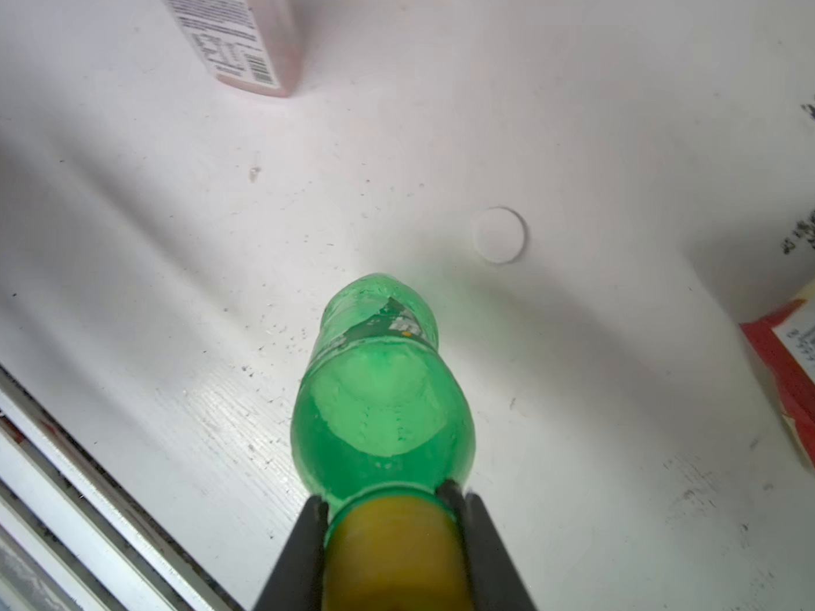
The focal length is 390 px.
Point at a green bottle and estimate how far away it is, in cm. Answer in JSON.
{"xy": [390, 520], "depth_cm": 7.6}
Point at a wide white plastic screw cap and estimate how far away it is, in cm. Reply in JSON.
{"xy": [498, 224], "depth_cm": 30.0}
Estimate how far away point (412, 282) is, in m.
0.294
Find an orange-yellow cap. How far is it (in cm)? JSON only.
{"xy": [398, 585], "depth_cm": 6.8}
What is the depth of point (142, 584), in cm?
27.1
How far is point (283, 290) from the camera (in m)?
0.289
